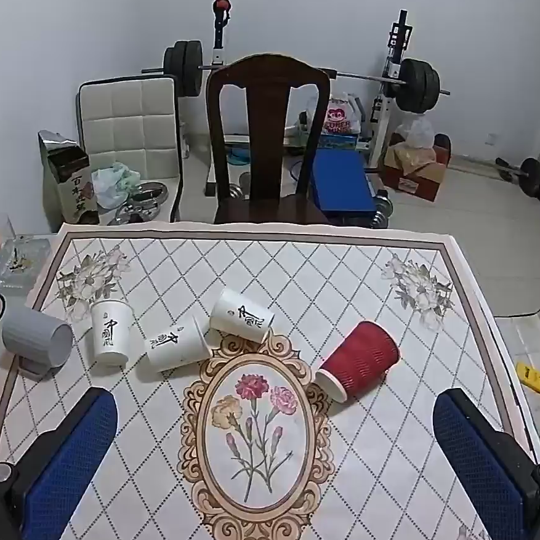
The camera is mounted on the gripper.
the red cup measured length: 12.5 cm
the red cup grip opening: 7.5 cm
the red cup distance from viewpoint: 52.5 cm
